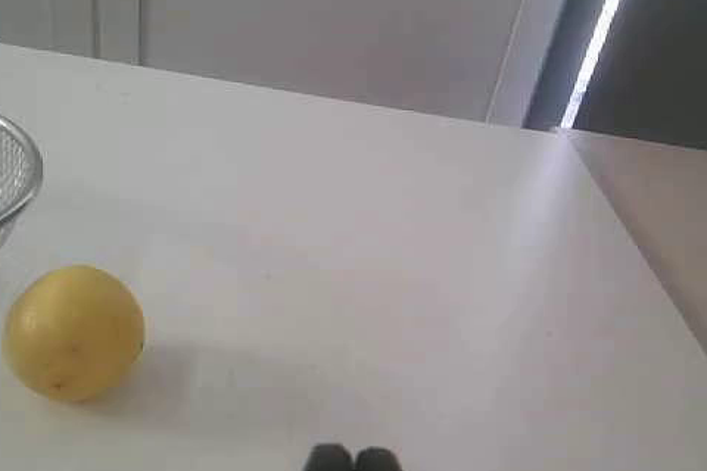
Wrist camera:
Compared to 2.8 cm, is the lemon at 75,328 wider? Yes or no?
Yes.
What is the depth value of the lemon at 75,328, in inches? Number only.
12.3
